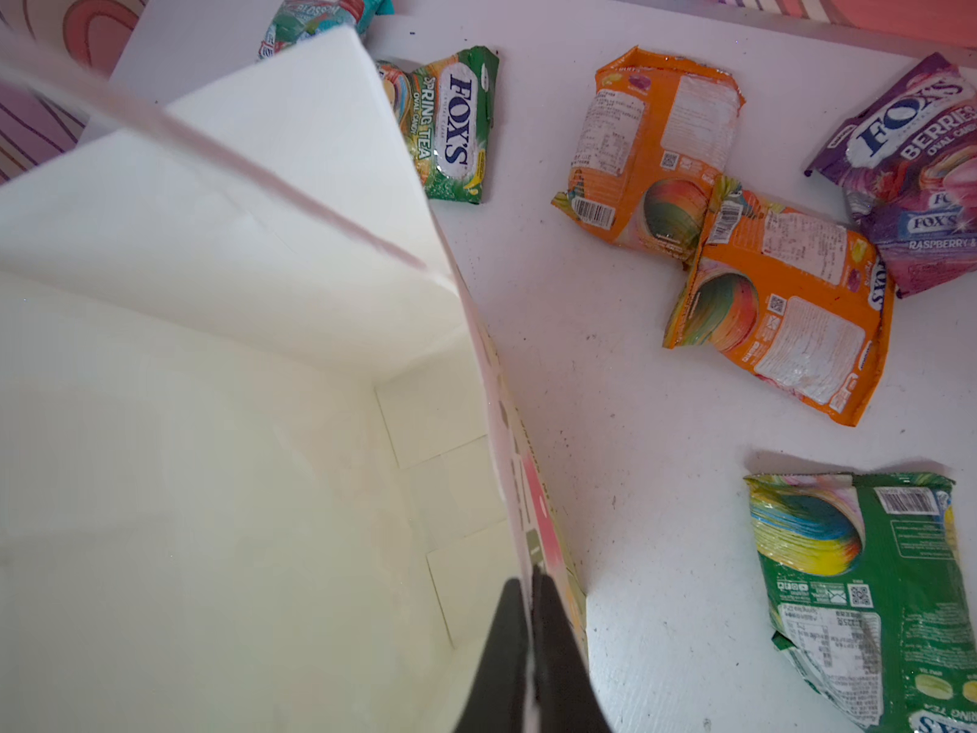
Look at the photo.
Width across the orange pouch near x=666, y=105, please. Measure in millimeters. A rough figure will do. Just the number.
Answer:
112
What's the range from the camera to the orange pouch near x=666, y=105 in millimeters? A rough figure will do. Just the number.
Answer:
317
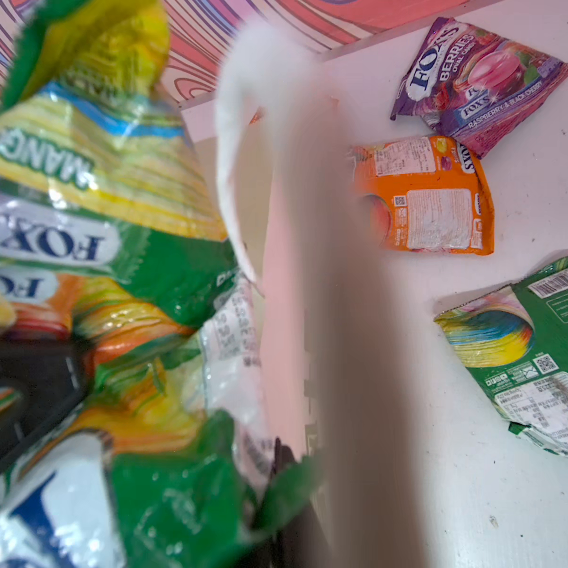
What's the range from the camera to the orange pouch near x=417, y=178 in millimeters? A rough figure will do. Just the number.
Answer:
329
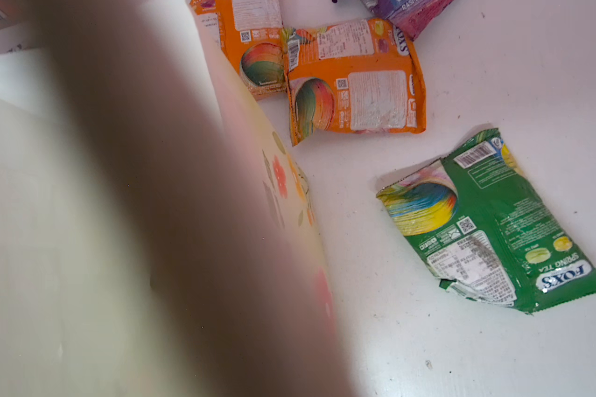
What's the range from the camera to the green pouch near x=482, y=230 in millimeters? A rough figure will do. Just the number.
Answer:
282
